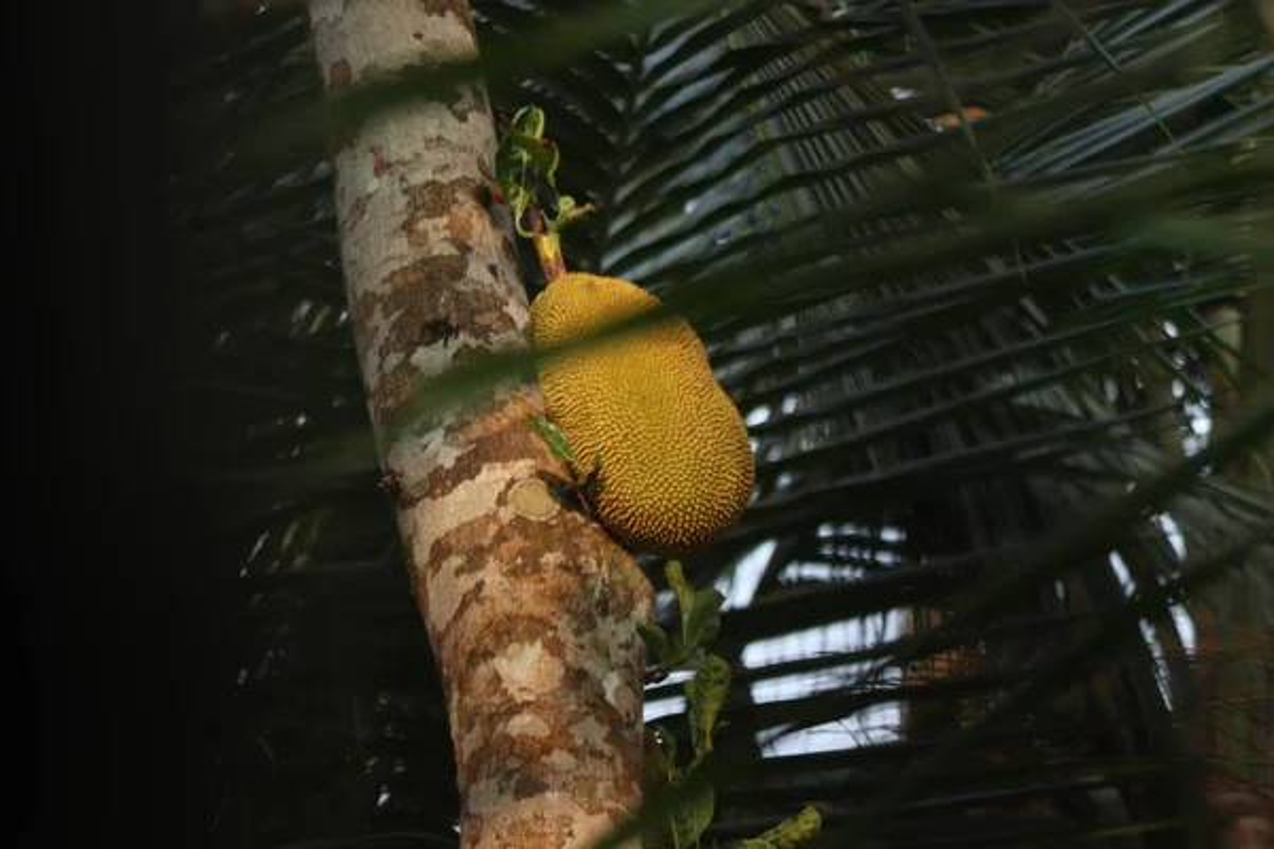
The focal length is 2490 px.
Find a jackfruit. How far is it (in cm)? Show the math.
Pixel: (642, 417)
Opposite edges: (563, 276), (710, 540)
Apparent size = √((710 − 563)² + (540 − 276)²) = 302 px
Real size ≈ 36.3 cm
Distance = focal length × real size / apparent size = 2490 × 36.3 / 302 = 299.3 cm
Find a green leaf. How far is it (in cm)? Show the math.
Pixel: (708, 701)
Opposite edges: (697, 758), (714, 654)
Apparent size = √((714 − 697)² + (758 − 654)²) = 105 px
Real size ≈ 12.4 cm
Distance = focal length × real size / apparent size = 2490 × 12.4 / 105 = 294.1 cm
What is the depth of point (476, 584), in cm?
275.2
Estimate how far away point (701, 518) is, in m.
3.021
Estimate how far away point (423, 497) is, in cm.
284.6
